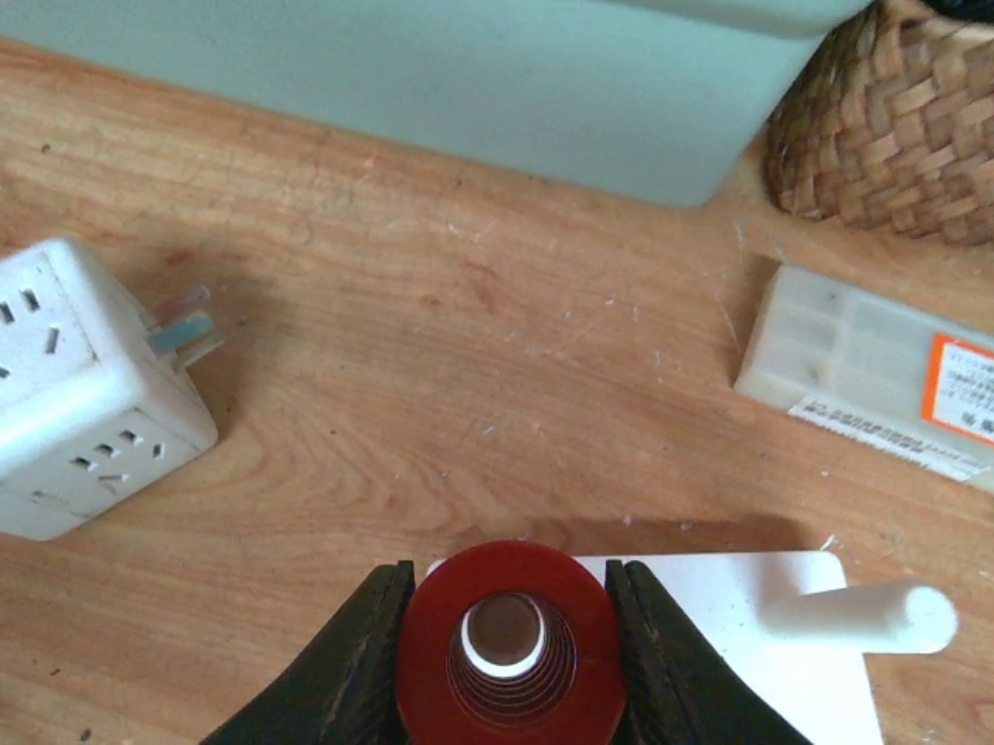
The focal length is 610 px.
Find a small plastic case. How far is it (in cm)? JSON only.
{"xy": [870, 373], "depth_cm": 19.6}
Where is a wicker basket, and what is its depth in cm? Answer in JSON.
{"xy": [893, 124], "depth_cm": 19.2}
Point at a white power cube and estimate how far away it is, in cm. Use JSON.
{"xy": [86, 388], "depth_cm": 14.4}
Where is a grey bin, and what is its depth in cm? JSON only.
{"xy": [513, 78], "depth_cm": 19.0}
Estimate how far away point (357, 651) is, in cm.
6.5
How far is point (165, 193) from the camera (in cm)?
23.7
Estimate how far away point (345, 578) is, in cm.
18.2
